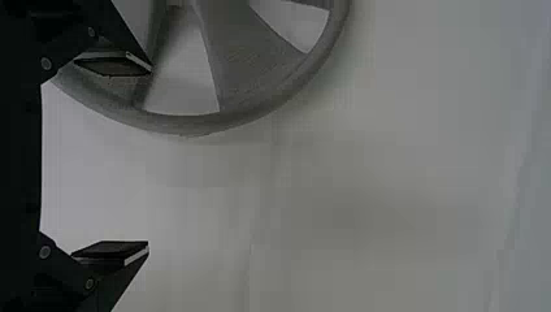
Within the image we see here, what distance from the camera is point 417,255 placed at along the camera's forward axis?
0.310m

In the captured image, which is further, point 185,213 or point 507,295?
point 507,295

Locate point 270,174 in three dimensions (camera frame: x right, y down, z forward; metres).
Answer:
(-0.006, 0.017, 0.288)

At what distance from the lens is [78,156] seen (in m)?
0.270

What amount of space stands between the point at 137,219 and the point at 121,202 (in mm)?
23

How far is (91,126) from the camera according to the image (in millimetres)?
268

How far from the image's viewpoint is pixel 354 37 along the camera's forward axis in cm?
28.5

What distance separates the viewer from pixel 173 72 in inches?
10.41

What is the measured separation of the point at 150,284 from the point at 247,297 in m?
0.101

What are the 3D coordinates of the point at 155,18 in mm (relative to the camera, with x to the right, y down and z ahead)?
(-111, -127, 253)

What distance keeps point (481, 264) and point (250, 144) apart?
29.6 cm

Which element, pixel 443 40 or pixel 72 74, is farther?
pixel 443 40

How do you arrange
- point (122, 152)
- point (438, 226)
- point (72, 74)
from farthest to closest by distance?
point (438, 226) > point (122, 152) > point (72, 74)

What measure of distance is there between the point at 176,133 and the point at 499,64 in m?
0.340

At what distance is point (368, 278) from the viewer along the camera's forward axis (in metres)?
0.307

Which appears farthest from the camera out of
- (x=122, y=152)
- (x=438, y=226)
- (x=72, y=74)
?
(x=438, y=226)

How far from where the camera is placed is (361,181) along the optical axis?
0.297m

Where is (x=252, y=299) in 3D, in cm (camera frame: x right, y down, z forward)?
(-2.6, 15.0, 29.8)

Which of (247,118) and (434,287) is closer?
(247,118)

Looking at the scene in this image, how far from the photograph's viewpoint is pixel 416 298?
31.4 centimetres

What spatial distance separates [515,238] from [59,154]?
496 mm

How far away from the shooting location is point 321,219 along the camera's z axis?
0.296m

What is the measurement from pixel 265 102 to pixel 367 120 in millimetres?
117
